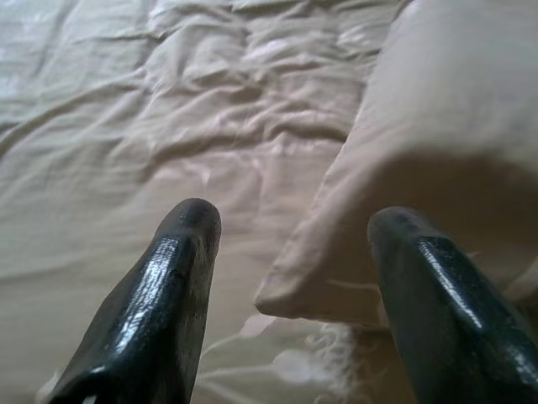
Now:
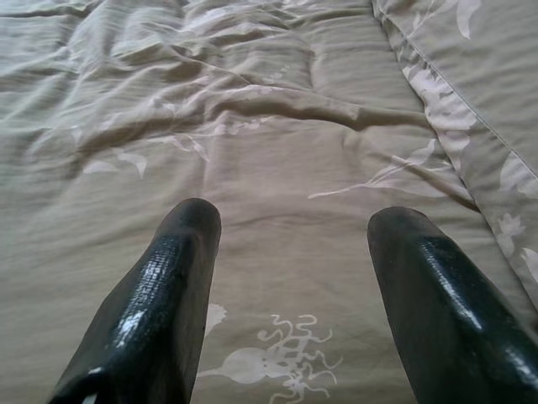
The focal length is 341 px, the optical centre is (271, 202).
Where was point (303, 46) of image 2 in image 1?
[355, 78]
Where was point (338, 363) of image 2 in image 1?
[382, 373]
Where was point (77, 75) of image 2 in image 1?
[152, 92]
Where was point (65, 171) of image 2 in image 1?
[139, 175]
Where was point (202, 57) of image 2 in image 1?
[263, 83]
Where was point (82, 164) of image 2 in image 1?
[154, 171]
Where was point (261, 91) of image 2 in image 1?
[317, 117]
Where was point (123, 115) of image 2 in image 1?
[192, 130]
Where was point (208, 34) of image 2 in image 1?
[269, 62]
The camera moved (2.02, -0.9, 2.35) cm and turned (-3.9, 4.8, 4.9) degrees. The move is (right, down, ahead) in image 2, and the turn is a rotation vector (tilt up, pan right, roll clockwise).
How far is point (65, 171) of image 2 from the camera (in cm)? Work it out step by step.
Match in image 1: (139, 175)
Lens distortion: small
With the camera's turn undone = (139, 175) rotated by (3.9, -4.8, -4.9) degrees = (101, 163)
Disparity in x = 101 - 65 = 36 px
Pixels from centre = 101 - 271 = -170 px
Depth = (focal length * move right - pixels from centre * move ahead) / disparity = (341 * 2.02 - (-170) * 2.35) / 36 = (688.82 - (-399.5)) / 36 = 1088.32 / 36 = 30.2 cm
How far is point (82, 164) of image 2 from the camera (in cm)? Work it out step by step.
Match in image 1: (154, 171)
Lens distortion: small
With the camera's turn undone = (154, 171) rotated by (3.9, -4.8, -4.9) degrees = (117, 158)
Disparity in x = 117 - 82 = 35 px
Pixels from centre = 117 - 271 = -154 px
Depth = (focal length * move right - pixels from centre * move ahead) / disparity = (341 * 2.02 - (-154) * 2.35) / 35 = (688.82 - (-361.9)) / 35 = 1050.72 / 35 = 30.0 cm
